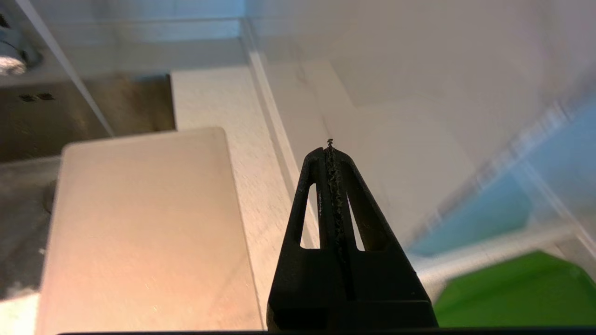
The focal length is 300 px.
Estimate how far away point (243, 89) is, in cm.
61.9
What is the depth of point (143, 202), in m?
0.426
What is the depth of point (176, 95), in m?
0.586
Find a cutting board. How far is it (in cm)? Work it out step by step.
Location: (145, 224)
Edges: (50, 233), (242, 228)
Span in the image = √((242 − 50)² + (233 − 228)²) = 192 px
Real span ≈ 24.6 cm
Distance from the camera = focal length × real span ÷ span in the image = 300 × 24.6 ÷ 192 = 38.4 cm
